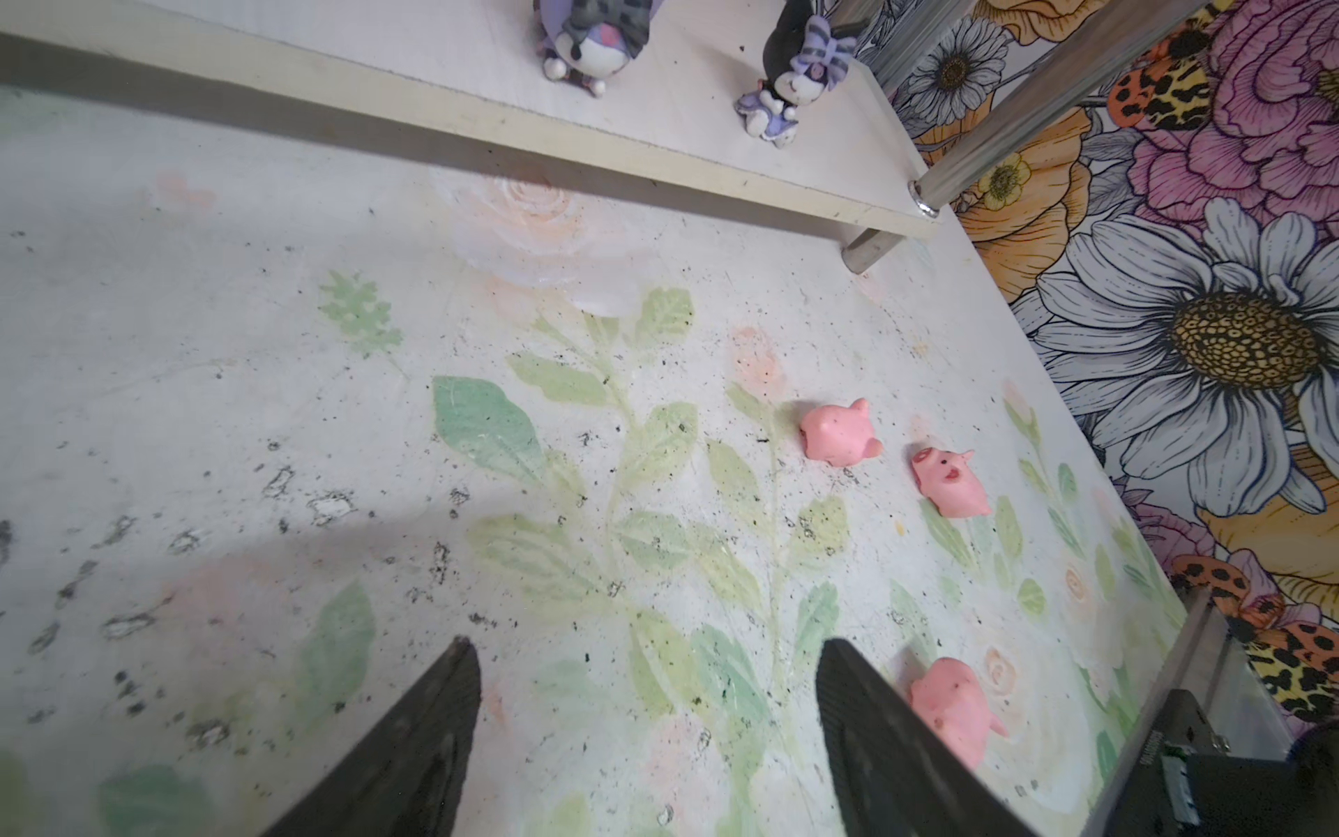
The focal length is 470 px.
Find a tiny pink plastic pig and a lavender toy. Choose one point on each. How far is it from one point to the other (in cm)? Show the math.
Tiny pink plastic pig: at (834, 428), depth ≈ 25.2 cm
Lavender toy: at (811, 47), depth ≈ 21.1 cm
Offset in the image plane ≈ 16.4 cm
Depth offset = 25.2 - 21.1 = 4.1 cm
Total distance = √(offset in the image plane² + depth offset²) = √(16.4² + 4.1²) = 16.9 cm
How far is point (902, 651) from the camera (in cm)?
24.5
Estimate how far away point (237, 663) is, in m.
0.124
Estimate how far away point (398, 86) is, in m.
0.147
